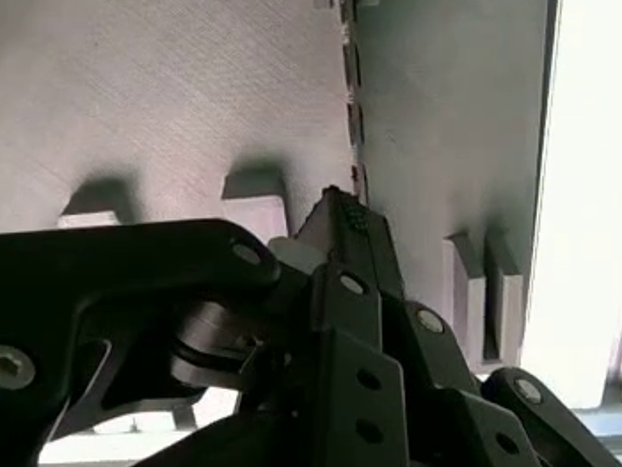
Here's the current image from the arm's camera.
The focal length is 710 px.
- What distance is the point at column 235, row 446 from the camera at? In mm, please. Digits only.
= 82
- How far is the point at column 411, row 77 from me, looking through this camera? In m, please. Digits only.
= 0.194
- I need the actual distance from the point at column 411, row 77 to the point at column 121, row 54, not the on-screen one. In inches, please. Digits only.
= 3.1
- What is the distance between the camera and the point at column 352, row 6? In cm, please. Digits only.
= 16.4
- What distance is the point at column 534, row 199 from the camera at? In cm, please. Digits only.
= 21.3
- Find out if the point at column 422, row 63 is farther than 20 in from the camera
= No.
